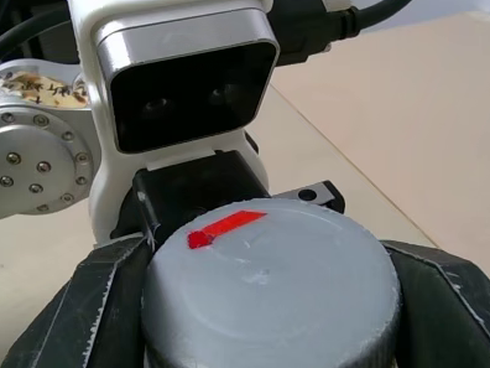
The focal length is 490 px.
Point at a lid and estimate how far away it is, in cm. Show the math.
Position in the image: (270, 307)
Opposite edges: (142, 311), (397, 311)
Span in the image = 397 - 142 = 255 px
Real span ~ 4.4 cm
Distance = focal length * real span / span in the image = 490 * 4.4 / 255 = 8.5 cm
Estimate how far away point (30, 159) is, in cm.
19.0
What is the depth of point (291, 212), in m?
0.105
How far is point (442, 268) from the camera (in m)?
0.076
